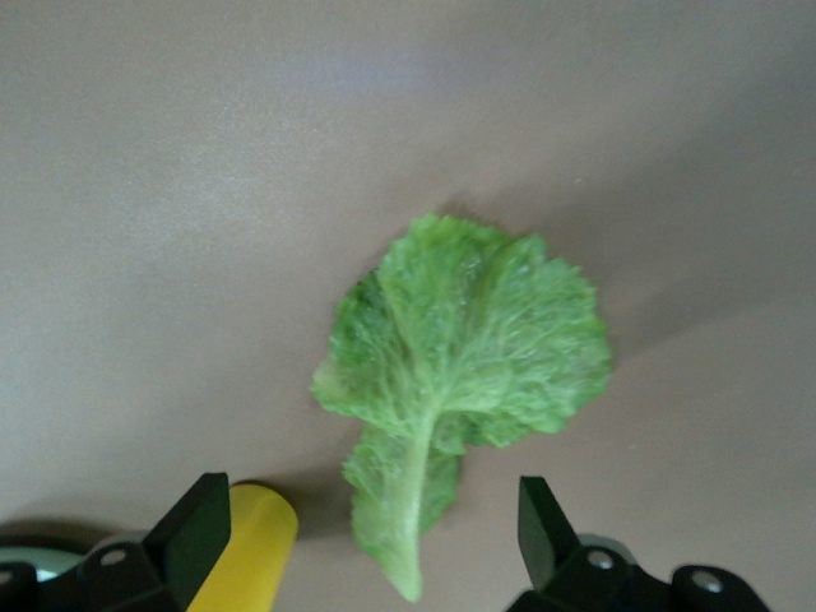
Before grasping the ruffled green lettuce leaf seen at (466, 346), should you move the gripper right?
=> Yes.
Before grasping the yellow squeeze bottle, should you move the gripper right?
=> No.
how far do the fingers have to go forward to get to the ruffled green lettuce leaf
Roughly is fine.
=> 4 centimeters.
If the gripper moves 9 centimeters in the direction it points, is it still short of the yellow squeeze bottle, or not?
=> No.
